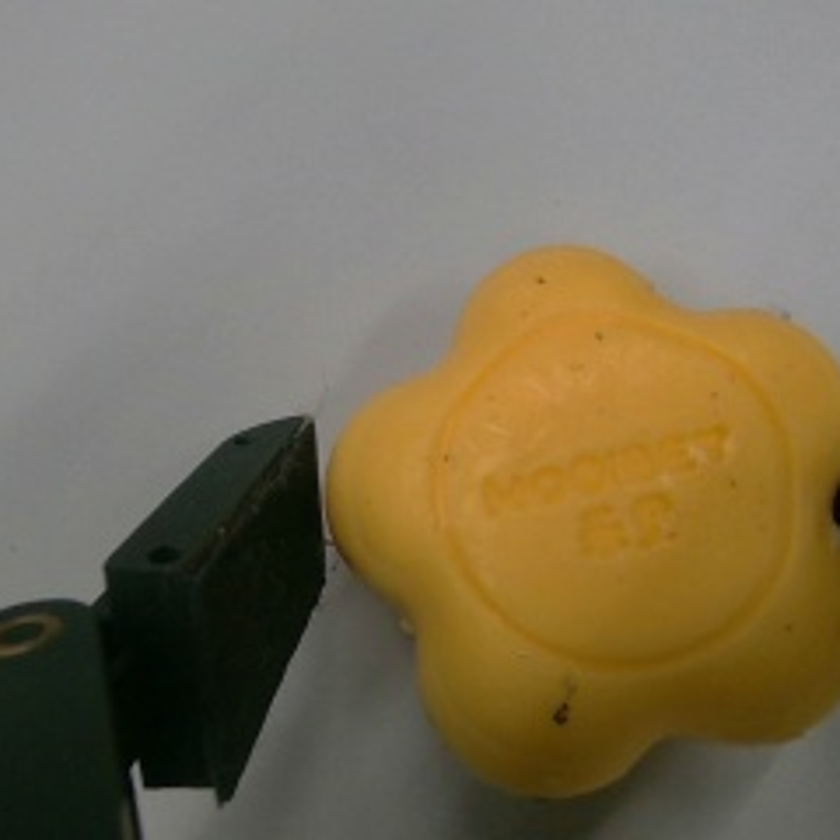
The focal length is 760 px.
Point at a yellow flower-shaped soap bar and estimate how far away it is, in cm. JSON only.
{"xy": [582, 484], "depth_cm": 8.0}
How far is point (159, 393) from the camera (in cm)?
12.3
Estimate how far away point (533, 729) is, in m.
0.07
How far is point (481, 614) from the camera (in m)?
0.08
